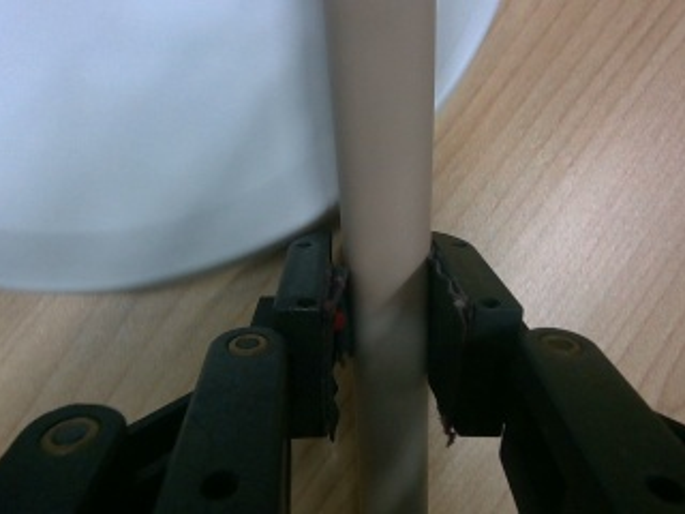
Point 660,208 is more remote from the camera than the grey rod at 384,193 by 37mm.
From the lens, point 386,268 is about 83mm away.
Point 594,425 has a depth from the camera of 55mm.
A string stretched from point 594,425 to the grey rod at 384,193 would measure 45mm.
